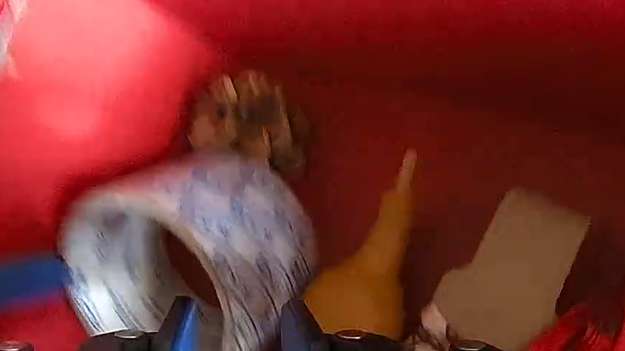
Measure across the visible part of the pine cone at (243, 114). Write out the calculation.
Physical span: about 5.1 cm
Edge pixels: (195, 101), (307, 133)
Span in pixels = sqrt((307 - 195)^2 + (133 - 101)^2) = 116 px
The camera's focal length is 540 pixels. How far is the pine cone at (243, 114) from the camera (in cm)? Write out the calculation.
Depth = focal length * physical span / span in pixels = 540 * 5.1 / 116 = 23.7 cm
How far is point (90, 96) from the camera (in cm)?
21.3
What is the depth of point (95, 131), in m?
0.219
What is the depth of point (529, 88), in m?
0.149
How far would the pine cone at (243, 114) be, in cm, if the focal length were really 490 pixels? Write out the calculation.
Depth = focal length * physical span / span in pixels = 490 * 5.1 / 116 = 21.5 cm
